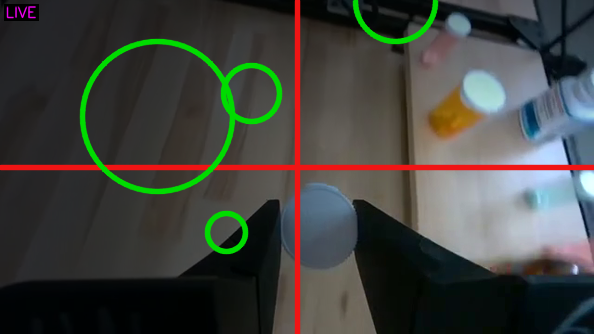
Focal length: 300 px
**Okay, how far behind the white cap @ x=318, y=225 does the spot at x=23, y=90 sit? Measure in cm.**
With the white cap @ x=318, y=225 set to zero depth, the spot at x=23, y=90 sits at 23.2 centimetres.

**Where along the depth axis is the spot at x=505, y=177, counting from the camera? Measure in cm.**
The spot at x=505, y=177 appears at a camera distance of 33.3 centimetres.

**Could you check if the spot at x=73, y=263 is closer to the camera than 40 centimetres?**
yes

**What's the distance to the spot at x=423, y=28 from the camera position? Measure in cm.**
The picture puts the spot at x=423, y=28 at a depth of 39.2 centimetres.

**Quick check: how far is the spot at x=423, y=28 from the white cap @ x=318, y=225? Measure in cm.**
Measured point to point, the spot at x=423, y=28 and the white cap @ x=318, y=225 are 38.8 centimetres apart.

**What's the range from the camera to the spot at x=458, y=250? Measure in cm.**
The distance between the lens and the spot at x=458, y=250 is 29.5 centimetres.

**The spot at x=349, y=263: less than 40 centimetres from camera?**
yes

